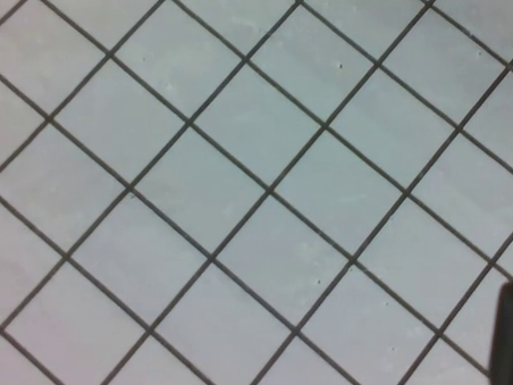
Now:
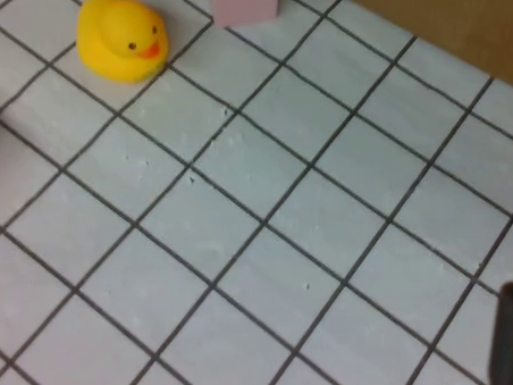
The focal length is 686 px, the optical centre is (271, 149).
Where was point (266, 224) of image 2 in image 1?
[301, 2]
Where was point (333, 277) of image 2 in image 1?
[367, 58]
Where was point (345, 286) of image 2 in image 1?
[378, 68]
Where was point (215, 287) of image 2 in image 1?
[248, 62]
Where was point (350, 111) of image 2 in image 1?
out of view
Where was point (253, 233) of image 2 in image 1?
[288, 10]
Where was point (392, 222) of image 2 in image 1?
[431, 6]
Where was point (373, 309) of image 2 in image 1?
[405, 91]
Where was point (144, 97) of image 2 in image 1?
out of view
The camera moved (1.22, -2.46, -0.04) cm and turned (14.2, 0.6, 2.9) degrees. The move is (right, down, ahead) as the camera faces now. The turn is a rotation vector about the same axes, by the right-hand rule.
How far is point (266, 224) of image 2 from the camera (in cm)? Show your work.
Same point in image 1: (301, 2)
Lens distortion: small
Without the rotation = (301, 2) rotated by (-14.2, -0.6, -2.9) degrees = (290, 173)
Shift in y = 173 - 224 = -51 px
Pixels from centre = 173 - 149 = 24 px
Depth = (focal length * move down - pixels from centre * move ahead) / shift = (686 * (-2.46) - 24 * (-0.04)) / (-51) = (-1687.56 - (-0.96)) / (-51) = -1686.6 / (-51) = 33.1 cm
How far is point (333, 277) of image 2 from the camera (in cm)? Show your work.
Same point in image 1: (367, 58)
Lens distortion: small
Without the rotation = (367, 58) rotated by (-14.2, -0.6, -2.9) degrees = (359, 224)
Shift in y = 224 - 277 = -53 px
Pixels from centre = 224 - 149 = 75 px
Depth = (focal length * move down - pixels from centre * move ahead) / shift = (686 * (-2.46) - 75 * (-0.04)) / (-53) = (-1687.56 - (-3)) / (-53) = -1684.56 / (-53) = 31.8 cm
